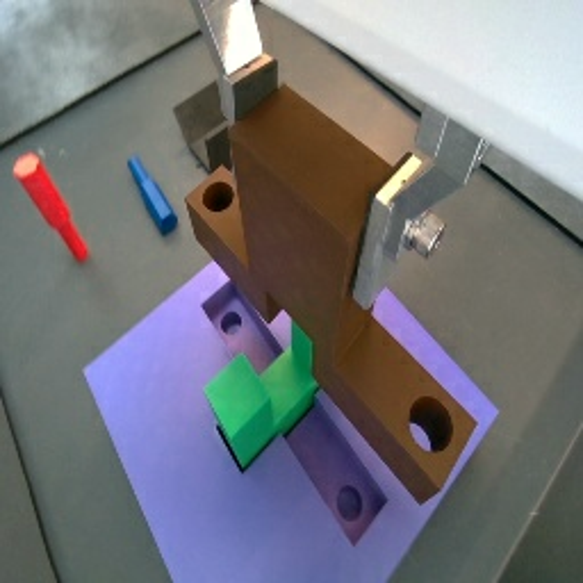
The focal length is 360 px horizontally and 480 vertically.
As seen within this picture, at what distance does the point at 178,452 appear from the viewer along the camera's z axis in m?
0.256

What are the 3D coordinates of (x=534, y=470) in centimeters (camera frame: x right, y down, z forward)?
(20.9, 11.1, 29.6)

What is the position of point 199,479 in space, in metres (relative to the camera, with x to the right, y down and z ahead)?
(-0.060, 0.097, 0.248)

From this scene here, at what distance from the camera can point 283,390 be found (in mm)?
264

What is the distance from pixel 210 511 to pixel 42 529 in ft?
0.517

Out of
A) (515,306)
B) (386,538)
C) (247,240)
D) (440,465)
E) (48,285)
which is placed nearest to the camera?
(440,465)

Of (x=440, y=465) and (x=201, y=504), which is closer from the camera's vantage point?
(x=440, y=465)

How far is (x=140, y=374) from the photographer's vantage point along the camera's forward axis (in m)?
0.281

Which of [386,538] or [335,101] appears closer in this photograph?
[386,538]

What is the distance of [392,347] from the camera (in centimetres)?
18.9

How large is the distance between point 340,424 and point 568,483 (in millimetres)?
188

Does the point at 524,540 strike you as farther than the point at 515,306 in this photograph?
No

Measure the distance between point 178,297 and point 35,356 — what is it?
0.167 m

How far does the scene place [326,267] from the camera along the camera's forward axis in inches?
5.51

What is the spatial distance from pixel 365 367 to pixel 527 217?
0.341 meters

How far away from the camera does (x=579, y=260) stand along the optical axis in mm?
382

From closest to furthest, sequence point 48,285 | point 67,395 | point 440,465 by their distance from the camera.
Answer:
point 440,465 < point 67,395 < point 48,285

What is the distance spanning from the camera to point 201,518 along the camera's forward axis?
238mm

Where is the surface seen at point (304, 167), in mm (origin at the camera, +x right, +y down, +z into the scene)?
(7, -37, 137)

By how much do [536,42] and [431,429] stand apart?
17.2 centimetres

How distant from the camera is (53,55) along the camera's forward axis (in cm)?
49.6

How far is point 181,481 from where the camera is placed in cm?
24.7

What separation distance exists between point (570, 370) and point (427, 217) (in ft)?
1.052
